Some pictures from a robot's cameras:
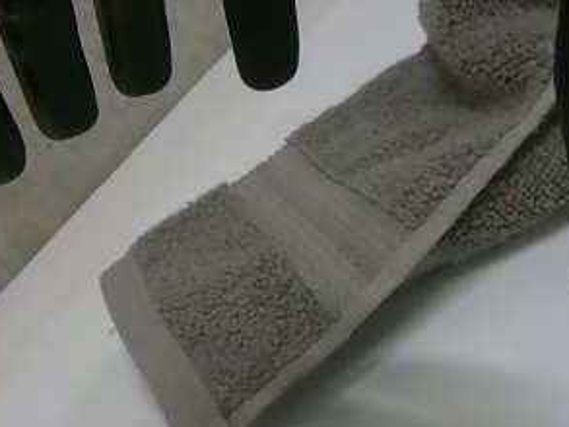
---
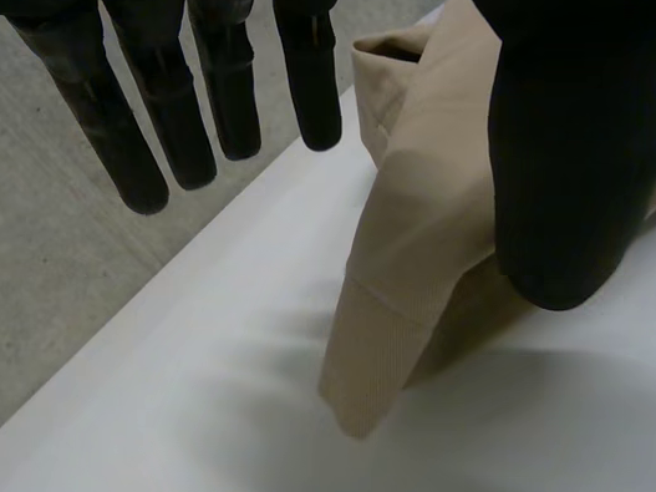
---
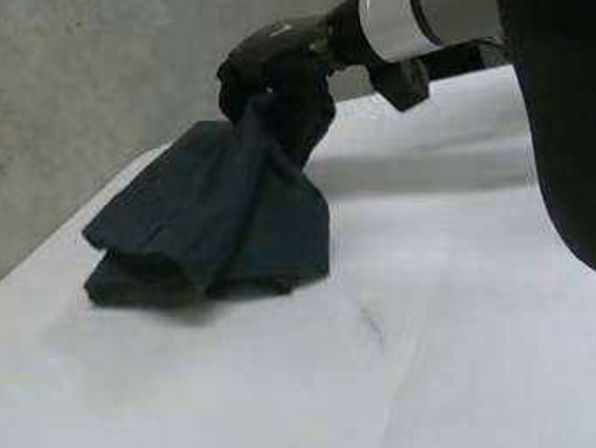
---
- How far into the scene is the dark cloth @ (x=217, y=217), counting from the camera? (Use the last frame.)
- approx. 20.6 inches
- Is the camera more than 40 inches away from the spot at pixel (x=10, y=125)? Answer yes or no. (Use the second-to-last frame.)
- no
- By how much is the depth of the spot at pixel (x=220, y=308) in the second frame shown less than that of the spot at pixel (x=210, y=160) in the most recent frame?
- 10.6 inches
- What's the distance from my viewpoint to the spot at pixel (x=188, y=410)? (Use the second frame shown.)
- approx. 8.6 inches
